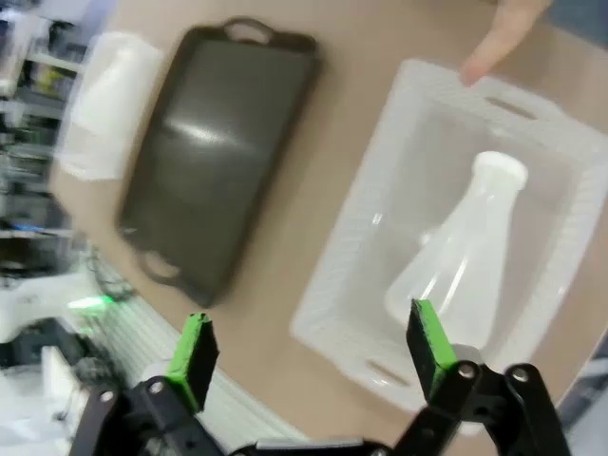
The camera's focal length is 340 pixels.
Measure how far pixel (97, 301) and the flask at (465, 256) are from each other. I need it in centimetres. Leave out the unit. 92.2
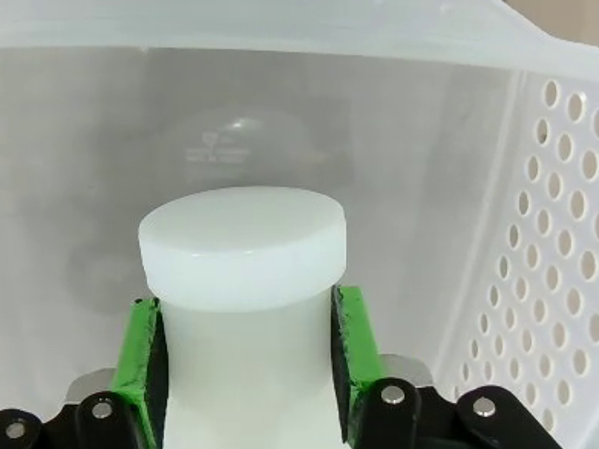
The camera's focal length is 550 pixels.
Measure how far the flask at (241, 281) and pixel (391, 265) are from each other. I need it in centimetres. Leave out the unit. 7.8
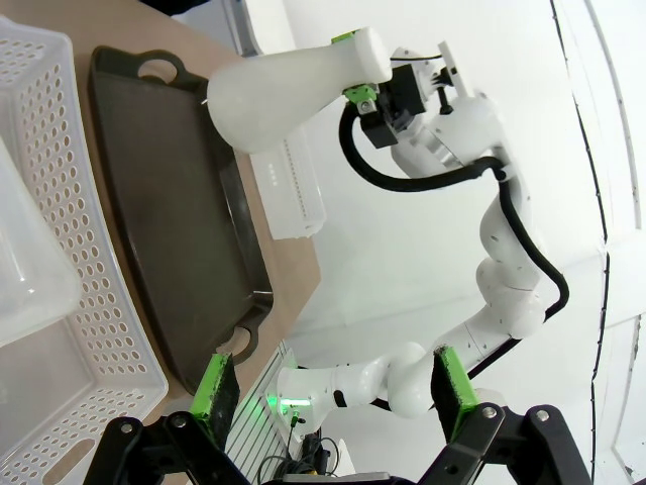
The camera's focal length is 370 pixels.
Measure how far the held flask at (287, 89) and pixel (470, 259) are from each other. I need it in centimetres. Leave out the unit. 166.3
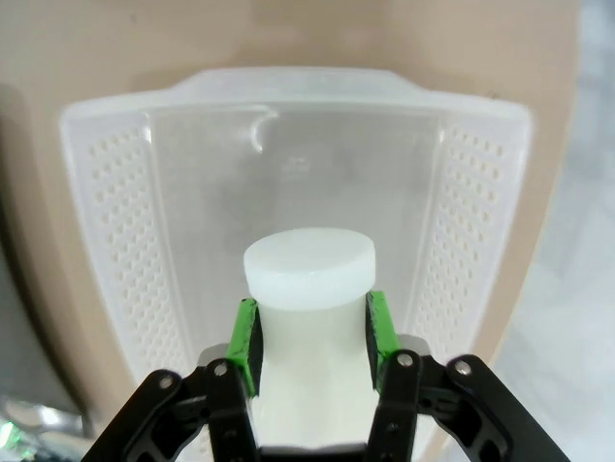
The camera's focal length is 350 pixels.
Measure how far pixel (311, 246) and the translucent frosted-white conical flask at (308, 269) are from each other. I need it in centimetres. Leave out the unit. 1.9
